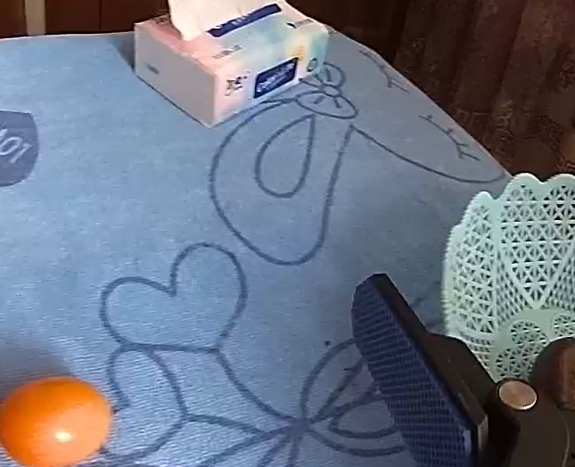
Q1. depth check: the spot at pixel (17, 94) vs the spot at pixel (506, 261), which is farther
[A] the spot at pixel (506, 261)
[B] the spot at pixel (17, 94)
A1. B

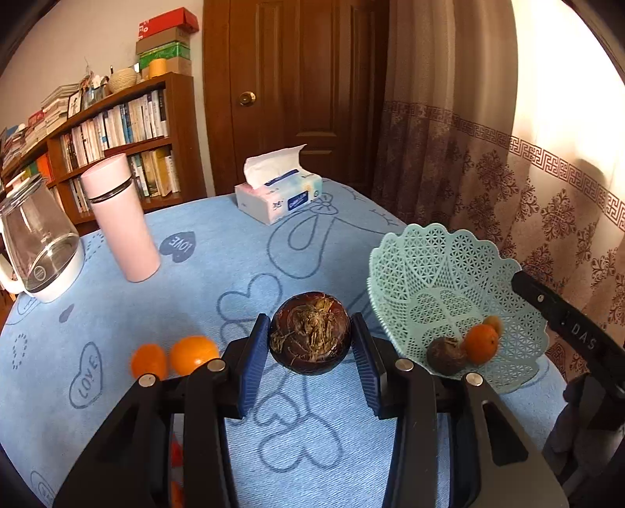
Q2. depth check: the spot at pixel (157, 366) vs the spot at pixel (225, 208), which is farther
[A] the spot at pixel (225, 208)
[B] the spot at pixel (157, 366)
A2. A

